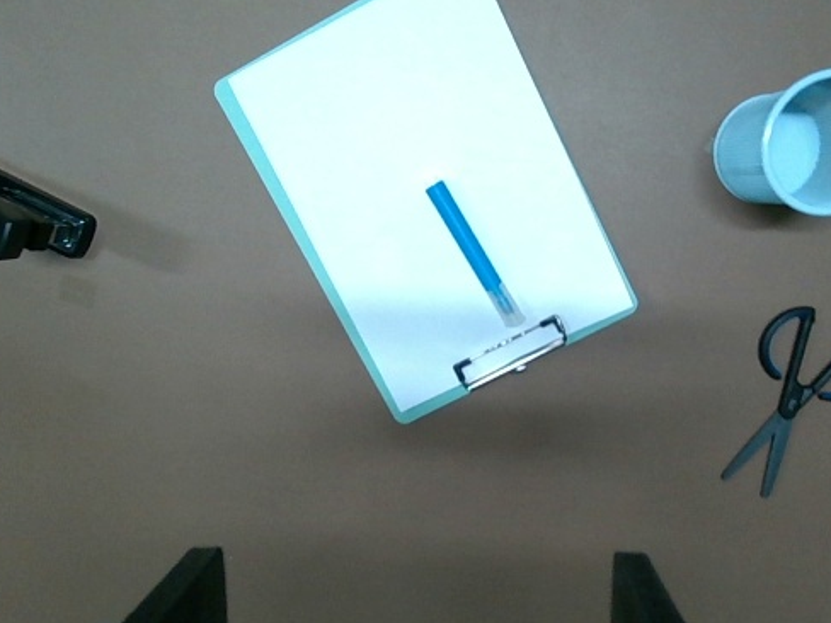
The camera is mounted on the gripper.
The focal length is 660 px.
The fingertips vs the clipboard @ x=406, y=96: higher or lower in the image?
lower

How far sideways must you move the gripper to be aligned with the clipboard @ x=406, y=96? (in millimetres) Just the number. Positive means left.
+34

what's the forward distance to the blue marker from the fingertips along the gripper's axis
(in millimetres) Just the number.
363

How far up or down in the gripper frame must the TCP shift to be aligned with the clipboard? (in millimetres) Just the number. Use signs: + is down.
-198

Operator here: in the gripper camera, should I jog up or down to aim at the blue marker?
up

